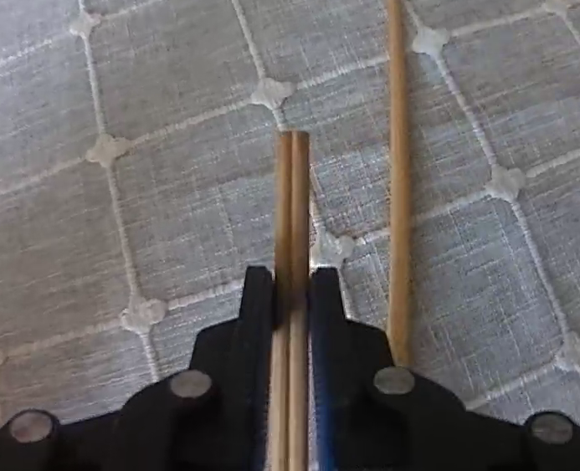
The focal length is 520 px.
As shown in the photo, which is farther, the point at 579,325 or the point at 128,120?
the point at 128,120

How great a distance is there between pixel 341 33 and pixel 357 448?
0.178 metres

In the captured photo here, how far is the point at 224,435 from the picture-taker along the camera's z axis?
0.258 ft

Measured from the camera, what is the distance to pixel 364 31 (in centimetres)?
20.7

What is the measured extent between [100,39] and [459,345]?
0.202 meters

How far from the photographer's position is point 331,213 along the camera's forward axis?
189 millimetres

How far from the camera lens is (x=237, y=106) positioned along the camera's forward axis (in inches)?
7.99

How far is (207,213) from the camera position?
193mm

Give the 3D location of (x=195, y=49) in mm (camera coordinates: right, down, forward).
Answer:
(-42, -80, 211)

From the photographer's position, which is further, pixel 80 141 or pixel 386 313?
pixel 80 141

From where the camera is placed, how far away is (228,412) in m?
0.083

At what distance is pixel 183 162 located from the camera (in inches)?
7.82

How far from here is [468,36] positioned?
202 millimetres

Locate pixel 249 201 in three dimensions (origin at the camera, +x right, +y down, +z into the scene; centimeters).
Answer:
(-1.5, -1.3, 19.3)

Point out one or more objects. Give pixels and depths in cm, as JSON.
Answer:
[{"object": "longer single chopstick", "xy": [397, 148], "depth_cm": 19.0}, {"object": "grey checked tablecloth", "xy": [19, 130], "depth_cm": 20.8}]

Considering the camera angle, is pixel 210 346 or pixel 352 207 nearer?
pixel 210 346

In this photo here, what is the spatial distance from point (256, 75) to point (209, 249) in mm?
75

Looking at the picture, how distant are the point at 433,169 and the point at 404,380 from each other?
0.121m
